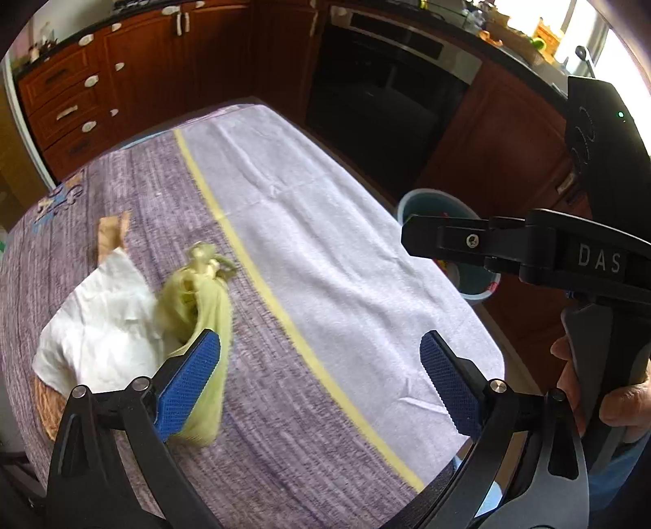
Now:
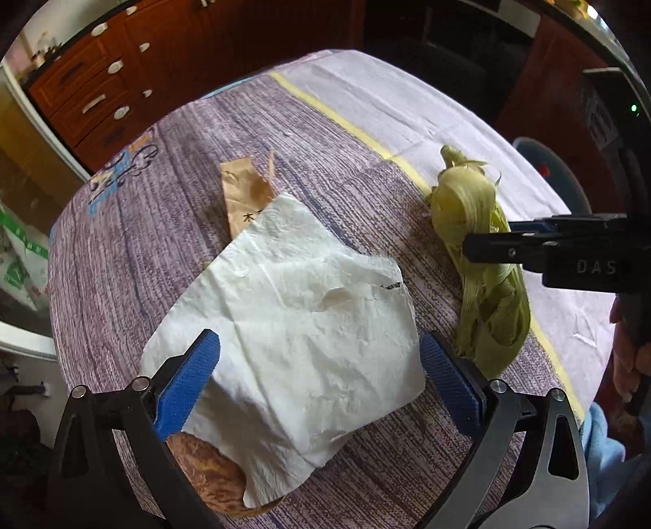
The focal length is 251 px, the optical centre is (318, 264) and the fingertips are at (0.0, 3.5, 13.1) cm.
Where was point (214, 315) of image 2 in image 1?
[76, 320]
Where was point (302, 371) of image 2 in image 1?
[100, 362]
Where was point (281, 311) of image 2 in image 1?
[106, 325]
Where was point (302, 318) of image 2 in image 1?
[112, 331]
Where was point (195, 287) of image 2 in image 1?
[68, 300]
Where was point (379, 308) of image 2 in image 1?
[143, 338]
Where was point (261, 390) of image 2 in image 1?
[79, 366]
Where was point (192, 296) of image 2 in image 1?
[67, 306]
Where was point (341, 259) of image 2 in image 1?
[139, 298]
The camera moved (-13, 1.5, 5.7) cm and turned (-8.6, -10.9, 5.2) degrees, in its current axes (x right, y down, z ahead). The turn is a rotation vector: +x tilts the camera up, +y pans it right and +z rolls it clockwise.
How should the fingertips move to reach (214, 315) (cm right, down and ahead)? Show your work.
Same point in image 1: (76, 320)
Lens distortion: too large to triangulate
Depth: about 13.9 cm
Right of the camera: about -6.2 cm
Down from the camera: about 3.1 cm
Offset = (right, down, depth) - fingertips = (-6.2, 3.1, 13.9) - (0.0, 3.5, 13.1) = (-6.2, -0.4, 0.8) cm
Would the fingertips close on that exact spot? no
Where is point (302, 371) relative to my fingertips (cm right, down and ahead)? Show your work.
Same point in image 1: (100, 362)
Lens distortion: too large to triangulate
Depth: about 11.8 cm
Right of the camera: about -0.8 cm
Down from the camera: about 5.4 cm
Offset = (right, down, depth) - fingertips = (-0.8, 5.4, 11.8) - (0.0, 3.5, 13.1) = (-0.8, 1.9, -1.3) cm
Would the fingertips close on that exact spot? maybe
